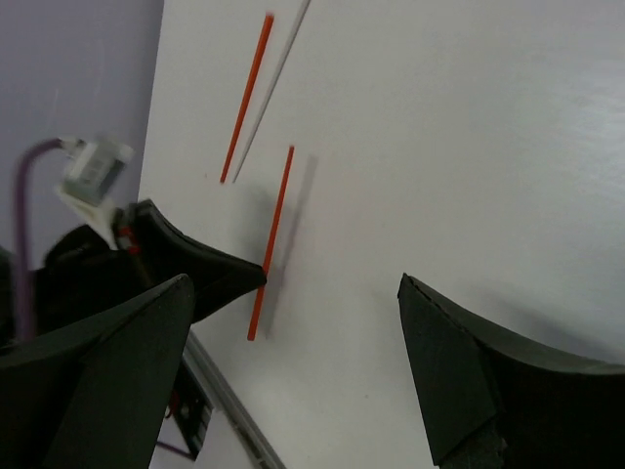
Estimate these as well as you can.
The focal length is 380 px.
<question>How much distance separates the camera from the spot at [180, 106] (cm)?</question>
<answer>56.1</answer>
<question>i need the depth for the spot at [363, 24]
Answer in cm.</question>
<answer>29.4</answer>
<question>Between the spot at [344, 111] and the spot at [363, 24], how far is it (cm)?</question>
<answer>6.6</answer>
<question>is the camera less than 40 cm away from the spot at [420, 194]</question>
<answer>Yes.</answer>
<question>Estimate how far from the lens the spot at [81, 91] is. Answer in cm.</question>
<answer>61.8</answer>
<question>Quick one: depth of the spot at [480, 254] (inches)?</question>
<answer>8.9</answer>
